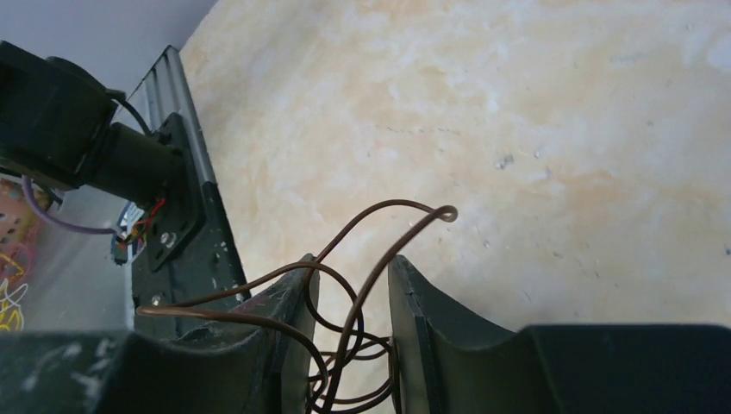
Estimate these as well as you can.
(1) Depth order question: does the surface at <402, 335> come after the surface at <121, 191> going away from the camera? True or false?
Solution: false
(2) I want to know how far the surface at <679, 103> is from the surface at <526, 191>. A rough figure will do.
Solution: 62 millimeters
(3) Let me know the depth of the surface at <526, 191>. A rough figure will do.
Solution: 160 millimeters
